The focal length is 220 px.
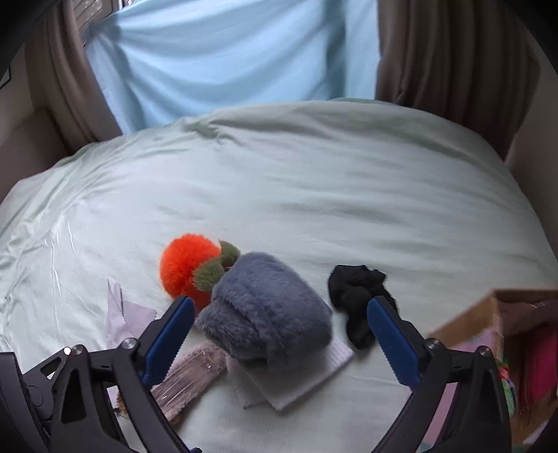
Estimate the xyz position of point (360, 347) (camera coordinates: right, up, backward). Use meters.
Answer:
(0.070, -0.093, -0.156)

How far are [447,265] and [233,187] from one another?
311 millimetres

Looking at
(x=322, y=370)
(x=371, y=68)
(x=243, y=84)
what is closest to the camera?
(x=322, y=370)

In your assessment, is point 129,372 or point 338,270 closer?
point 129,372

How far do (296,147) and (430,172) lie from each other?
0.813ft

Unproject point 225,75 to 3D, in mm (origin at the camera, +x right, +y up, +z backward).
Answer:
(-198, 614, -615)

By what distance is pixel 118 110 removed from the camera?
27.70 inches

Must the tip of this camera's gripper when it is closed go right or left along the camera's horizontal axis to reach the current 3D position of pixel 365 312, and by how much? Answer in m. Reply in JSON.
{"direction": "right", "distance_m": 0.071}

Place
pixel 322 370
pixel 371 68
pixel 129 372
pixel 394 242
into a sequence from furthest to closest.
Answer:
pixel 371 68
pixel 394 242
pixel 322 370
pixel 129 372

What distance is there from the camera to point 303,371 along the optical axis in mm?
151

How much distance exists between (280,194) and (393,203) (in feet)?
0.514

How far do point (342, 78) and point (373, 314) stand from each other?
80.3 cm

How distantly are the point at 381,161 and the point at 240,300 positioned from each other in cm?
32.2

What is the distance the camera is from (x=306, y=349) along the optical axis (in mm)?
127

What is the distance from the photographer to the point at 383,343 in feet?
0.281

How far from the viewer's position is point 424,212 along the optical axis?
0.242 metres

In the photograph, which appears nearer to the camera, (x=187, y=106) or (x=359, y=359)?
(x=359, y=359)

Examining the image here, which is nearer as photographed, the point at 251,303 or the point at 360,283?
the point at 251,303

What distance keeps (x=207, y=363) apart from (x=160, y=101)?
1006mm

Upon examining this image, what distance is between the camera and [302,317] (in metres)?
0.124

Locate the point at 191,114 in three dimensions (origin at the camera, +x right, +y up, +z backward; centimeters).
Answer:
(-37.2, 53.0, -74.8)

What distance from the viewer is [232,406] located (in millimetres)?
139

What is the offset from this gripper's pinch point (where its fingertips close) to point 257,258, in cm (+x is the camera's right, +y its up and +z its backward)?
(-1.6, 2.2, -2.3)

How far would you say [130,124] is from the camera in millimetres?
783

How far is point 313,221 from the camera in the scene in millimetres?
256

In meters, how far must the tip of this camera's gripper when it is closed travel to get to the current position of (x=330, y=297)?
0.083

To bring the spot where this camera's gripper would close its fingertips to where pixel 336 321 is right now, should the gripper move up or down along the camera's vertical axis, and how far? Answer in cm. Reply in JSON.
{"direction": "down", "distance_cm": 3.9}
